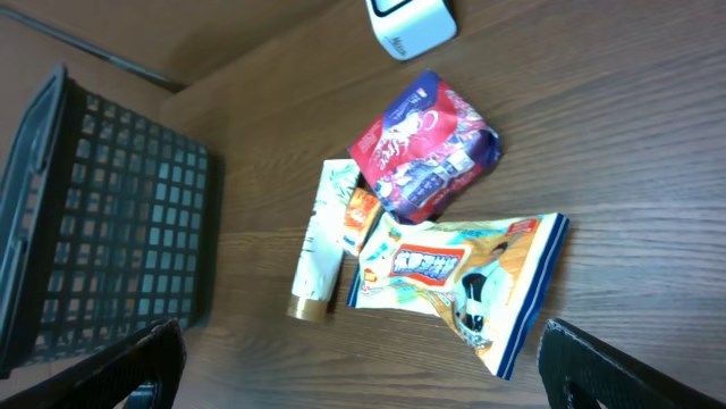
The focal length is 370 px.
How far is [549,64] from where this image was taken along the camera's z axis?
1.197ft

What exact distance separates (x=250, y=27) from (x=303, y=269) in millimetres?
518

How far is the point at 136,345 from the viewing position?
2.99 inches

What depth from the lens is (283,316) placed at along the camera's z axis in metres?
0.53

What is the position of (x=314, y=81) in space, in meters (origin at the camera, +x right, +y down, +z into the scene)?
(-0.073, -0.197, 0.597)

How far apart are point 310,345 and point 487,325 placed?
282 millimetres

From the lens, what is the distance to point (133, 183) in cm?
55.7

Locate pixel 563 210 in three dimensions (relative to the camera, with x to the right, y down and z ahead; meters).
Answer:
(0.184, 0.007, 0.331)

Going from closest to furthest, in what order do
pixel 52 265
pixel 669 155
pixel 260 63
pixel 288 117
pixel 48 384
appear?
pixel 48 384, pixel 669 155, pixel 52 265, pixel 288 117, pixel 260 63

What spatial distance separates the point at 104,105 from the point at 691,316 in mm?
712

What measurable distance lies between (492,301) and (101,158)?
55.1 cm

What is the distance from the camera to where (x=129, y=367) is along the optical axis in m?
0.07

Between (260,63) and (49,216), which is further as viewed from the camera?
(260,63)

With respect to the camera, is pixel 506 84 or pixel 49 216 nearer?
pixel 506 84

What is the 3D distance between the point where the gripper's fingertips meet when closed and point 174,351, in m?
0.05

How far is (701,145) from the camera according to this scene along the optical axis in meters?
0.28

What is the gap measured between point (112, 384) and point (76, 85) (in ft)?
1.97

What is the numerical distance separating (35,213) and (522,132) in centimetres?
57.8

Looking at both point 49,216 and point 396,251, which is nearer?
point 396,251

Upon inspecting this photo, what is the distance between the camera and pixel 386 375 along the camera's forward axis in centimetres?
41.0

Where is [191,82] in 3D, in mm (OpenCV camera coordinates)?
(-451, -322, 980)

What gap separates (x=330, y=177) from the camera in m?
0.48

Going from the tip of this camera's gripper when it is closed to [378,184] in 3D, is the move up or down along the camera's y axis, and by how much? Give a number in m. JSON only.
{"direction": "up", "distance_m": 0.054}

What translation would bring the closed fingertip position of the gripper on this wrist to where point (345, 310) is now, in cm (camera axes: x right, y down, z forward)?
(-1.8, 10.1, 36.8)

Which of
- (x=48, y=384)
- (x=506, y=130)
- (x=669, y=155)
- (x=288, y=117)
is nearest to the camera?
(x=48, y=384)

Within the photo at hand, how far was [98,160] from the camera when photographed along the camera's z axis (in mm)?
521

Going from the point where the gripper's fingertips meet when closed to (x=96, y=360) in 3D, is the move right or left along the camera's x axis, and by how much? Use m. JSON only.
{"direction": "left", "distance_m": 0.049}
